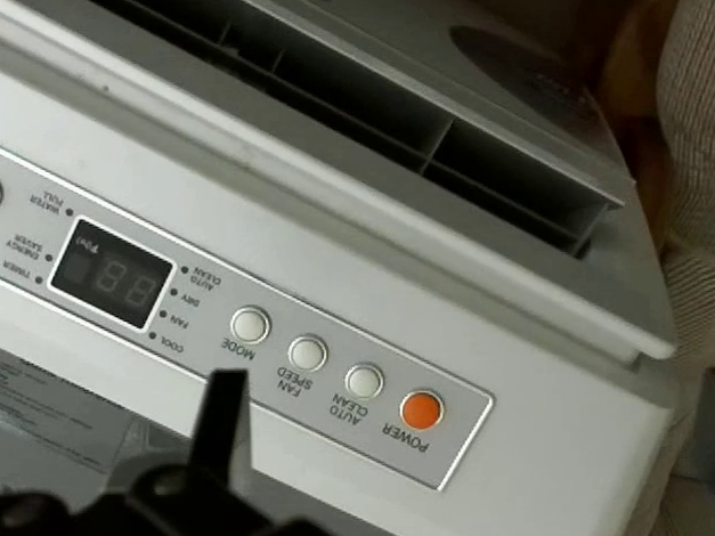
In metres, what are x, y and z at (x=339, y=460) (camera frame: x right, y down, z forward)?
(-0.008, 0.079, 0.340)

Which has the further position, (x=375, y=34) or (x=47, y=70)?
(x=375, y=34)

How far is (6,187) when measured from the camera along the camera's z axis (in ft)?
1.024

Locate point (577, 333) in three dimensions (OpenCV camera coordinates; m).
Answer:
(0.090, 0.027, 0.347)

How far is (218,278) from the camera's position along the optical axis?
1.060 feet

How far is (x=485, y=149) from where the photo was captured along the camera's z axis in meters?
0.385

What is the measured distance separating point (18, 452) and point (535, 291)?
25.3cm

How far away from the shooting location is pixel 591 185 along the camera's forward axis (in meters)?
0.394

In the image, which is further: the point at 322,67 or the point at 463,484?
the point at 322,67

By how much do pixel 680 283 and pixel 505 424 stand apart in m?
0.259

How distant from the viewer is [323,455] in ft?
1.115

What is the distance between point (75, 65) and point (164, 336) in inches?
4.30

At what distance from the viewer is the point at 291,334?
329 mm

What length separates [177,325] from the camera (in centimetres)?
32.6

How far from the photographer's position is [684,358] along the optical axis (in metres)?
0.567

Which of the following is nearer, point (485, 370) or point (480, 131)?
point (485, 370)

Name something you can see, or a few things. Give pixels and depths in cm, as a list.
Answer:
- display (114, 274): 32.1 cm
- orange power button (421, 412): 33.7 cm

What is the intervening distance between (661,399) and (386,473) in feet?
0.386
